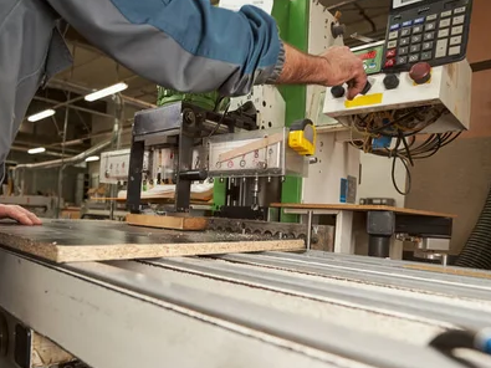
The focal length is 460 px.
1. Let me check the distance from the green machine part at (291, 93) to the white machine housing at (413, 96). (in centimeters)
42.0 cm
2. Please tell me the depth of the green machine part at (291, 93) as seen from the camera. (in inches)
58.5 in
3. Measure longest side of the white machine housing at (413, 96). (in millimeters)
379 mm
